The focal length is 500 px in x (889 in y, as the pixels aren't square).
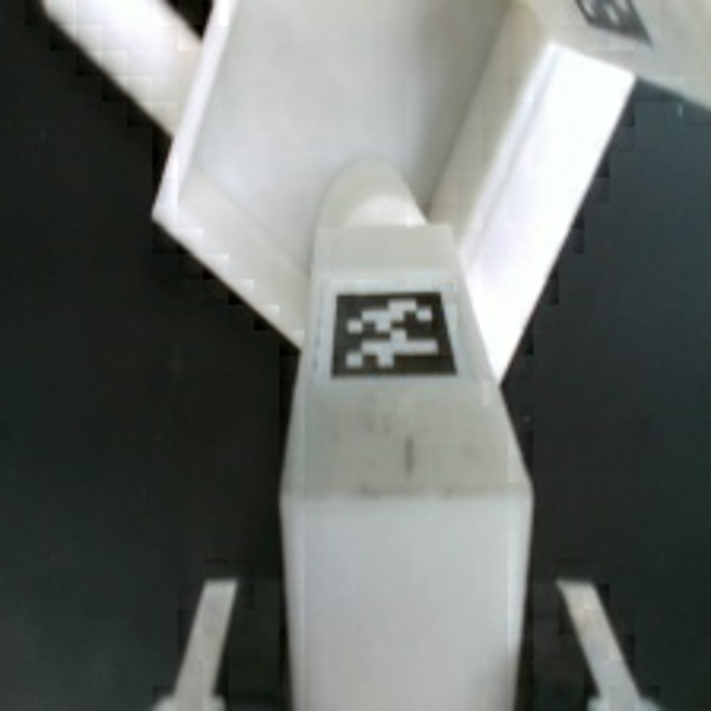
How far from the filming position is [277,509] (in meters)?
0.172

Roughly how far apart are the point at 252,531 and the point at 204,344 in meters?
0.042

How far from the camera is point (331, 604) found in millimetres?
65

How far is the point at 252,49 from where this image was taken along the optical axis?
0.136 meters

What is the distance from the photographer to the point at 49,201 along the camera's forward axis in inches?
5.44

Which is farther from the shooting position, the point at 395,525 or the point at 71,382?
the point at 71,382

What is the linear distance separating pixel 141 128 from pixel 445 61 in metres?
0.086

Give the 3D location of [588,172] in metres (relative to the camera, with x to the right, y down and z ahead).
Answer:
(0.059, -0.026, 0.129)

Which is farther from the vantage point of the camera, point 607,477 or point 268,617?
point 607,477

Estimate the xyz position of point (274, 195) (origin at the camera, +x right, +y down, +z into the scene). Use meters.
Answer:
(-0.025, -0.025, 0.145)

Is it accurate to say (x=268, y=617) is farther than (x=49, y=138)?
No

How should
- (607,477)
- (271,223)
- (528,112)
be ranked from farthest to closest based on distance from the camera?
(607,477)
(271,223)
(528,112)

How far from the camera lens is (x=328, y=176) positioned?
147 millimetres

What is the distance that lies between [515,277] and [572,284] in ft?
0.161

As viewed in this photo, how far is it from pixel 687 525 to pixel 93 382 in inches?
8.83

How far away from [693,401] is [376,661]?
0.178 meters

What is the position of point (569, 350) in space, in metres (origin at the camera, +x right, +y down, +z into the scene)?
(0.074, 0.000, 0.177)

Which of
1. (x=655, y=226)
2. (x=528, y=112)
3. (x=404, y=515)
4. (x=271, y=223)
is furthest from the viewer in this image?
(x=655, y=226)

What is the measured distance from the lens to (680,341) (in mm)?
184

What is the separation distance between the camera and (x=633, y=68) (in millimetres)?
94

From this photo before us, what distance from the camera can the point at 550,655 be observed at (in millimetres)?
72

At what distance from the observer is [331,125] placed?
0.144m

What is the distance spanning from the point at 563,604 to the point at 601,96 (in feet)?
0.262
